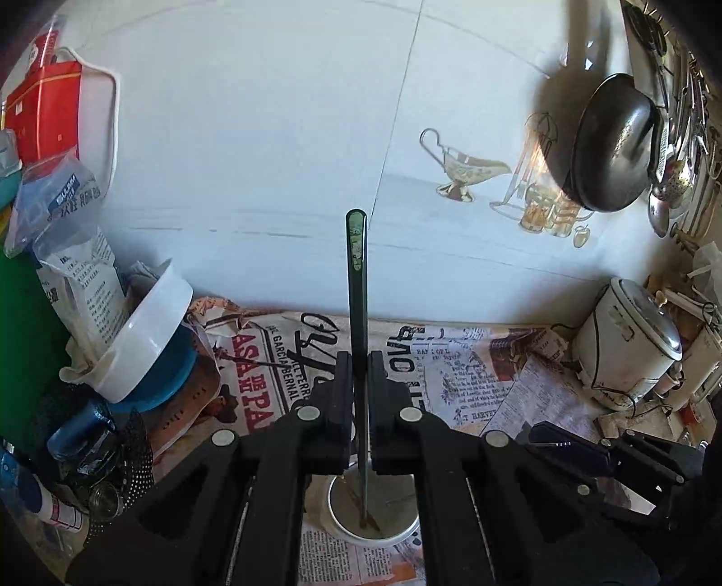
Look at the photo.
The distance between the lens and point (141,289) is 23.9 cm.
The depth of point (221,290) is 36.3 cm.
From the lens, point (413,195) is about 31.6 cm away.
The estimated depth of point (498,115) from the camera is 25.3 cm.
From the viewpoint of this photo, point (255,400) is 32.6 cm away.
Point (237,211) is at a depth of 30.0 cm.
